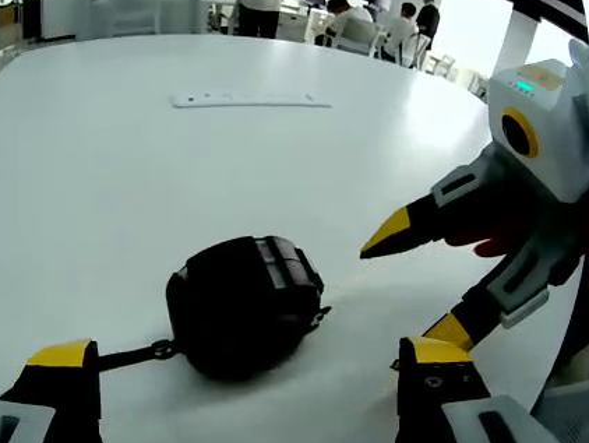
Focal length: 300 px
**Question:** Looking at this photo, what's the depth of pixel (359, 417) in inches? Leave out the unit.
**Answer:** 6.5

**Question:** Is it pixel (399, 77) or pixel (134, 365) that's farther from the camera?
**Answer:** pixel (399, 77)

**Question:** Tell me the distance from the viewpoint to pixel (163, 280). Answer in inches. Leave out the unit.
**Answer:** 7.9

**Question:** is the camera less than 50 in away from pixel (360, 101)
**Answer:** yes

